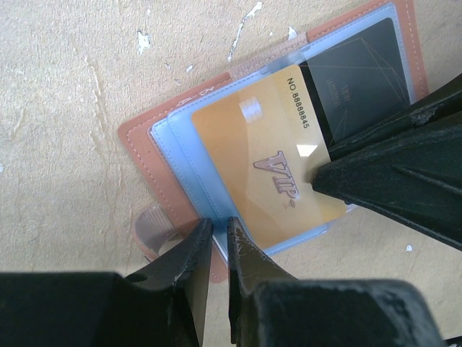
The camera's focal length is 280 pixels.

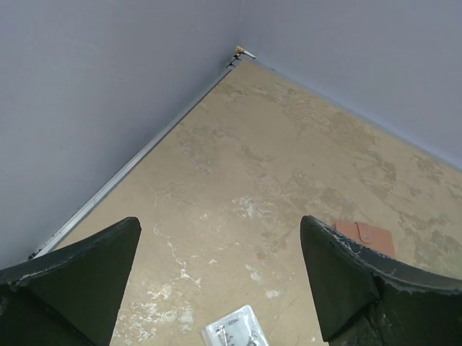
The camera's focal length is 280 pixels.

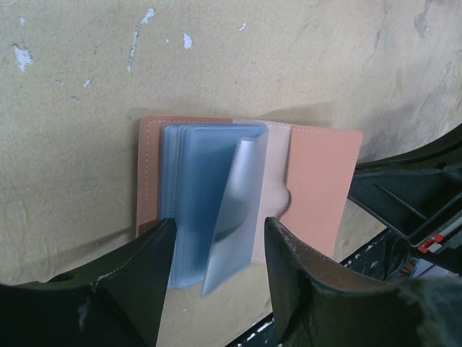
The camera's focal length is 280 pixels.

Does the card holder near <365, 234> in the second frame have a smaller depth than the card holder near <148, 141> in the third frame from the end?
No.
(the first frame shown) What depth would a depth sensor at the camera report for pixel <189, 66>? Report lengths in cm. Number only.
13.1
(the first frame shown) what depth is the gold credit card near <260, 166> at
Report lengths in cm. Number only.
13.9
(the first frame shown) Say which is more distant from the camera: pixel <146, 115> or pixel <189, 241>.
pixel <146, 115>
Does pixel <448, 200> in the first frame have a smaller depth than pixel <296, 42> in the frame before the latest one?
Yes.
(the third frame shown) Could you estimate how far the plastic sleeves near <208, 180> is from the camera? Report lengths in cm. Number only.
14.9
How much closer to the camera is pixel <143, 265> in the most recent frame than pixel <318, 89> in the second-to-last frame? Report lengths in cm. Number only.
59.8
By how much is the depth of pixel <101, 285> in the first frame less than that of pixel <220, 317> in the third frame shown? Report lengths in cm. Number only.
18.7
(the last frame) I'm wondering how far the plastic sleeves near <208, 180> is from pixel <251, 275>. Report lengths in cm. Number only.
11.4
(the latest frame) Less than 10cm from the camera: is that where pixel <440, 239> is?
No.
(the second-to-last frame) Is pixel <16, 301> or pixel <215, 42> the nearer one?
pixel <16, 301>
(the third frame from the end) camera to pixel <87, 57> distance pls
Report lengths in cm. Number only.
12.0
